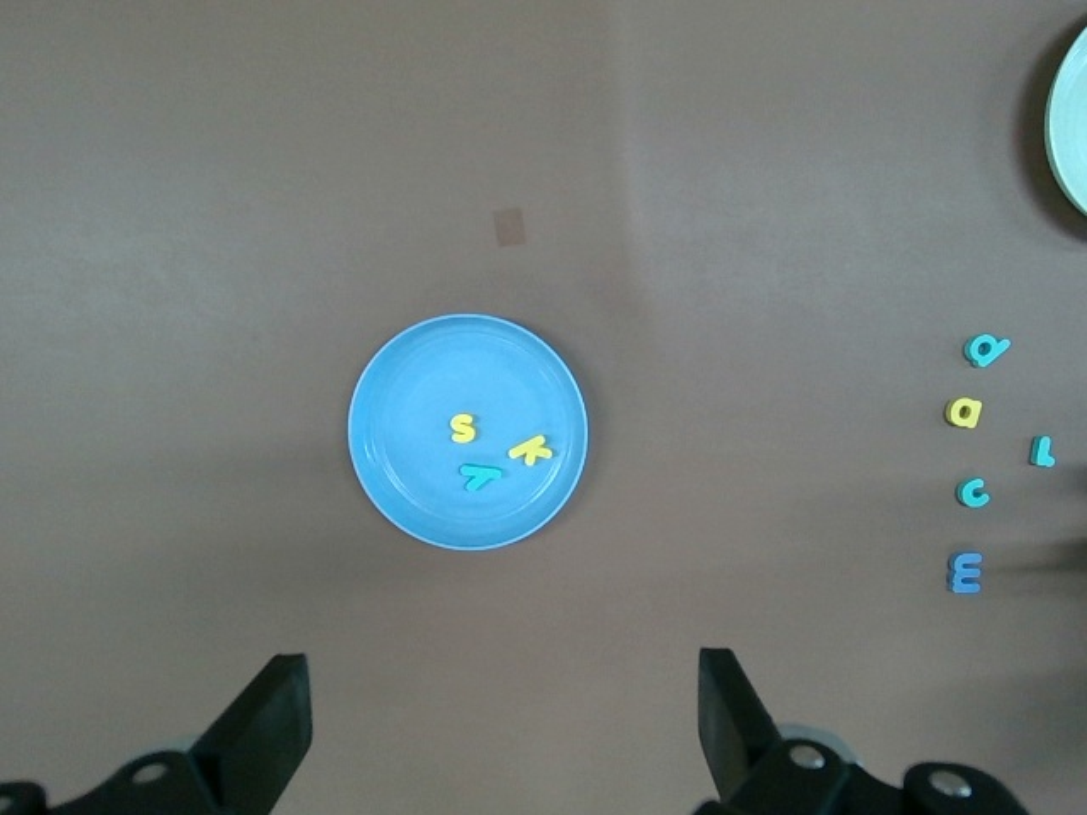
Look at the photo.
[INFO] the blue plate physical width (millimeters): 198
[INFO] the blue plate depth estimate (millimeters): 563
